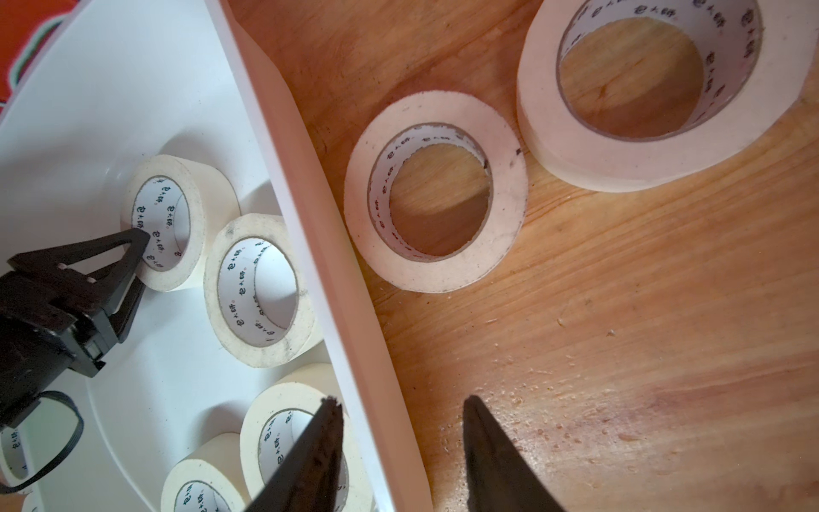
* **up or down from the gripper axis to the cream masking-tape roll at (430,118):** Up.
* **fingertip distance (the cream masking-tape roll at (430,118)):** 15.1 cm.
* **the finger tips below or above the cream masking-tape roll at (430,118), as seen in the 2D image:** Below.
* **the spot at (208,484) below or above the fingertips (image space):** Below.
